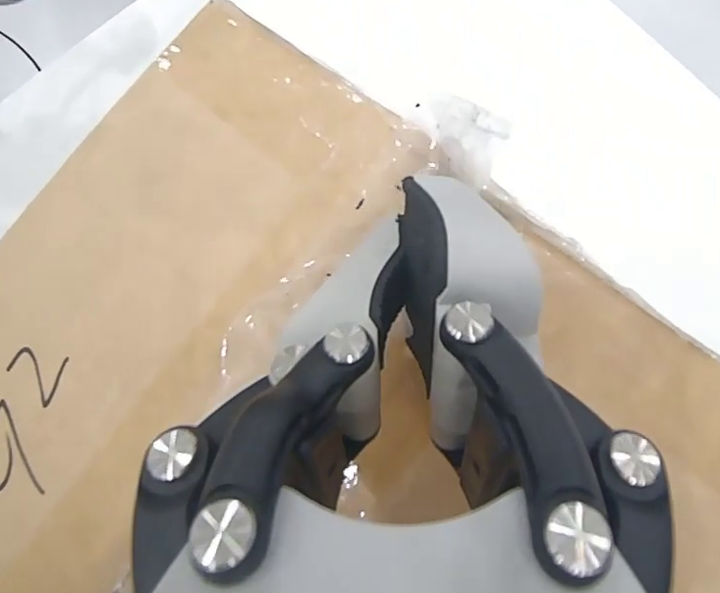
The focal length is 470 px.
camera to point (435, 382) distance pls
Around 90 millimeters.

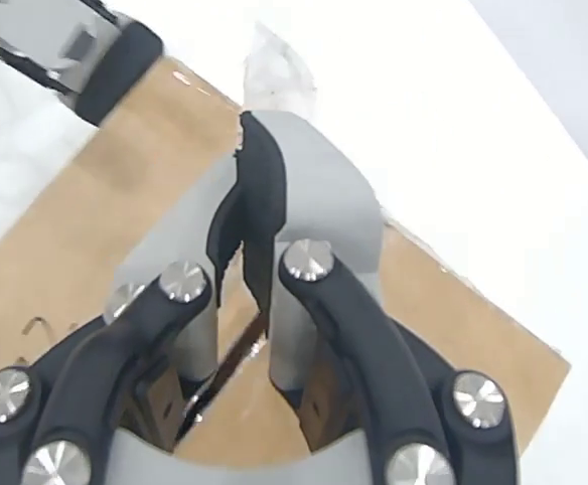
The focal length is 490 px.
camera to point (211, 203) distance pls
Around 103 millimeters.

